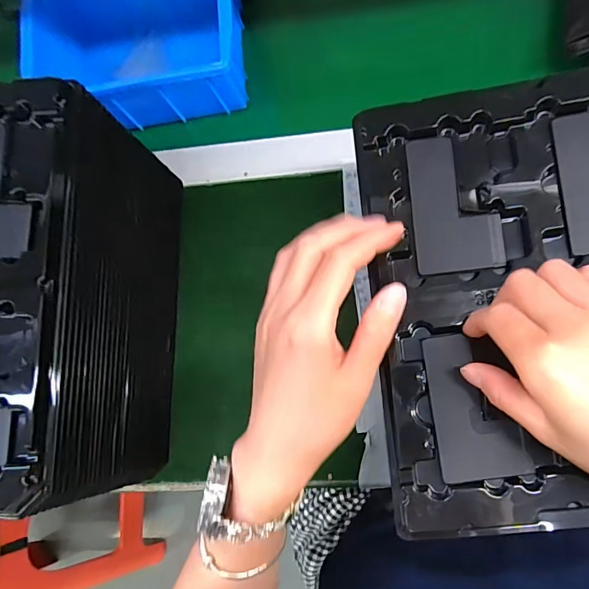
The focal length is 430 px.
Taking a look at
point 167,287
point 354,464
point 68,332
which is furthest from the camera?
point 167,287

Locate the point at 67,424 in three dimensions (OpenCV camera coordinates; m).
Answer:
(-0.150, 0.092, 0.313)

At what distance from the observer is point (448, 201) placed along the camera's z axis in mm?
291

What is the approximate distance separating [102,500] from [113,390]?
1.093 metres

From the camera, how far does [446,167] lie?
11.61 inches

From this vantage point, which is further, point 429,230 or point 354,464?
point 354,464

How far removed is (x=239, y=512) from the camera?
24.7cm

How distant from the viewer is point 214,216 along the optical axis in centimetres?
48.3

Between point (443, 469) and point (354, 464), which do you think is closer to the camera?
point (443, 469)

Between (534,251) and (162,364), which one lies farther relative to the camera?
(162,364)

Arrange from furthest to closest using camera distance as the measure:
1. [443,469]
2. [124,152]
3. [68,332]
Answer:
[124,152]
[68,332]
[443,469]

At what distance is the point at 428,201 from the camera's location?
0.966ft

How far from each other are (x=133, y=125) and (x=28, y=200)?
0.659ft

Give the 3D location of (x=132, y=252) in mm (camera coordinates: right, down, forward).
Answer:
(-128, -30, 398)

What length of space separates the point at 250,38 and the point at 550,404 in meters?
0.479

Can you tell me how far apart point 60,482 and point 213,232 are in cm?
27.2

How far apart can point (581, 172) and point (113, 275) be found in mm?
353

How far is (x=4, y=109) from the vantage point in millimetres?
357

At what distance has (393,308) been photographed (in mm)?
231

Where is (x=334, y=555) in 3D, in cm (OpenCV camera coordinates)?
(4.3, 26.7, 40.0)

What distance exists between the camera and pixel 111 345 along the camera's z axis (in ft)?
1.200

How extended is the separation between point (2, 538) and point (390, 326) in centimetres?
87.1

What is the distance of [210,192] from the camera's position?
1.576ft
